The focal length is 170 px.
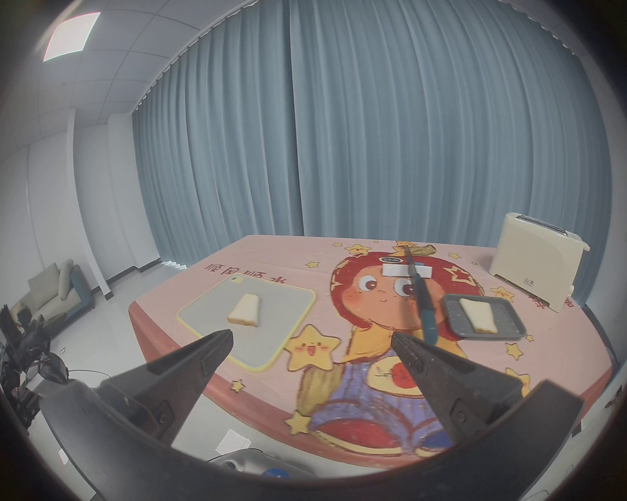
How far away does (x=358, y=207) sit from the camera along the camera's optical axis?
105.9 cm

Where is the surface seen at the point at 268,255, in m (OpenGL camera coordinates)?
(-0.146, -0.017, -0.548)

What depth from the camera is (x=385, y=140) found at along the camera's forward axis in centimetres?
83.3

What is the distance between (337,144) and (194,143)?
1445 mm

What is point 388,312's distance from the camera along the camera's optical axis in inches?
10.88

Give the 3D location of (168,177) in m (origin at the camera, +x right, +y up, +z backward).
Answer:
(-1.827, 0.922, -1.627)

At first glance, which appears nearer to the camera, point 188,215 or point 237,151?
point 237,151

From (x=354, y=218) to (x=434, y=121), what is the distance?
777 mm

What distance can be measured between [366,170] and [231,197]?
1.156 metres

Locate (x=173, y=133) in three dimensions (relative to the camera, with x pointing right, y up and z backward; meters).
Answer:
(-1.584, 1.340, -1.338)

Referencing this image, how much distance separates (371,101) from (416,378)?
1.197 metres

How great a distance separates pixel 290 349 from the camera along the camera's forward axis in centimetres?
22.8

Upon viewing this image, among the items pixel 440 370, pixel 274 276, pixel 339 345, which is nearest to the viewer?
pixel 440 370

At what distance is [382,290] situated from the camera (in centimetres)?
33.6

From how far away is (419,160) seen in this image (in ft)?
2.651

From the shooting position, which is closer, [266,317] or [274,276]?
[266,317]

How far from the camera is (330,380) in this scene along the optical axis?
0.591 ft

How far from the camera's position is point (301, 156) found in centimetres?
101.2

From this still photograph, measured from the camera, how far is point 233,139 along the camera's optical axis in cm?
118.1

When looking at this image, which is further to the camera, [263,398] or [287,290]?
[287,290]

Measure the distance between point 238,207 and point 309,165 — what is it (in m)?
0.770

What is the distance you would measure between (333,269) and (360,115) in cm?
94.9

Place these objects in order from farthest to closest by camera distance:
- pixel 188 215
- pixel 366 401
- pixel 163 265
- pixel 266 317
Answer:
pixel 163 265 → pixel 188 215 → pixel 266 317 → pixel 366 401
